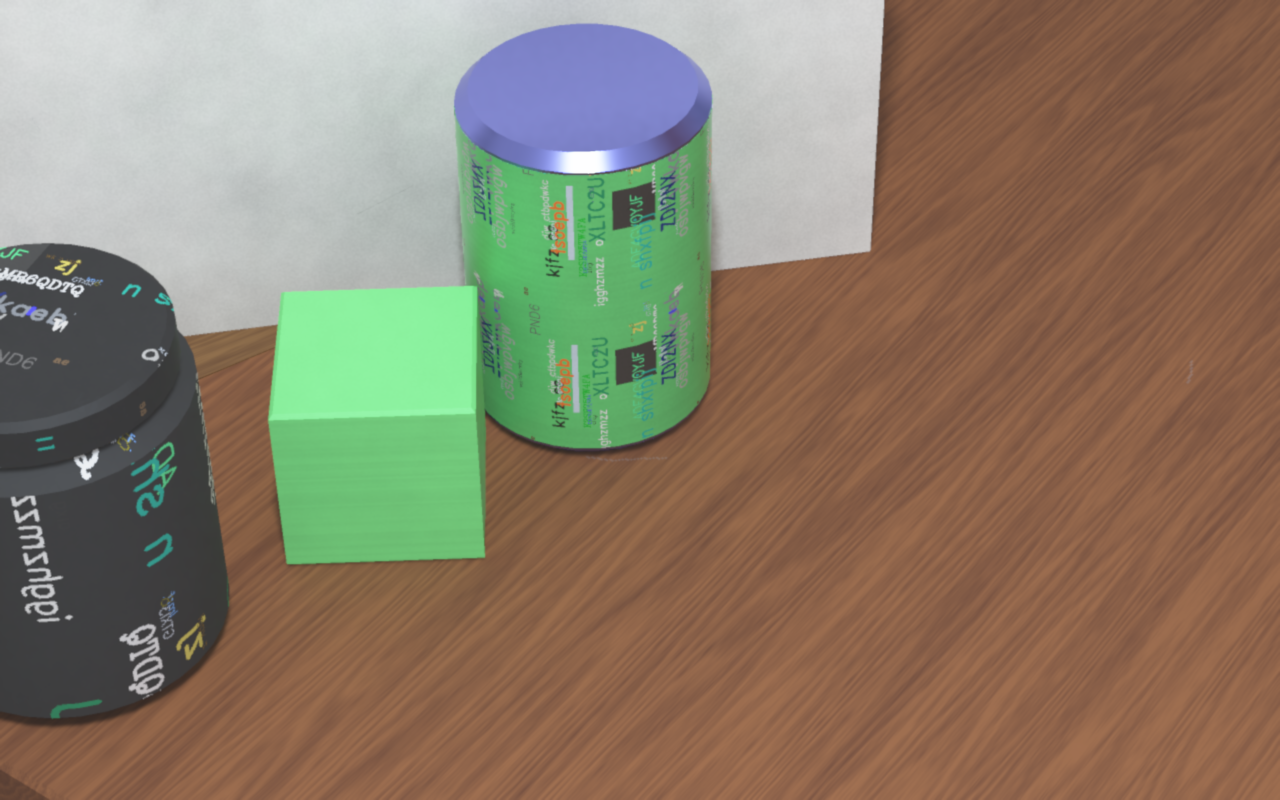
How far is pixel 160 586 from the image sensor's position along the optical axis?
0.719 meters

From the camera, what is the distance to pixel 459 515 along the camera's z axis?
774 mm

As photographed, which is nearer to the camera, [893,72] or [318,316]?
[318,316]

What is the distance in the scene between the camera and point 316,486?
0.765 m

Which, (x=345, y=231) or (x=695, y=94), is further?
(x=345, y=231)

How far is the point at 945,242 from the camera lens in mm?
900

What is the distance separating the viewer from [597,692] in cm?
74.5

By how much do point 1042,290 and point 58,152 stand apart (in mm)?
314

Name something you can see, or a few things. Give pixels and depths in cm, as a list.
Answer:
- can (588, 232): 76.3 cm

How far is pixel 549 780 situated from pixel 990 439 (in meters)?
0.188

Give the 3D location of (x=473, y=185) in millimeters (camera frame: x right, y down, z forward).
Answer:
(-47, -61, 774)

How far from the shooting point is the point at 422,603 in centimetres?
77.3

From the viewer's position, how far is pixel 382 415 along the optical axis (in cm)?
74.9

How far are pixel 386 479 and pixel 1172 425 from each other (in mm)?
242

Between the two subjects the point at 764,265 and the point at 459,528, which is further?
the point at 764,265

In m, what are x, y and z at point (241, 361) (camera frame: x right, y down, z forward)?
(-0.125, -0.012, 0.856)

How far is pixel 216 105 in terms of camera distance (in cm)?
81.3

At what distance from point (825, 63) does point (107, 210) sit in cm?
22.5
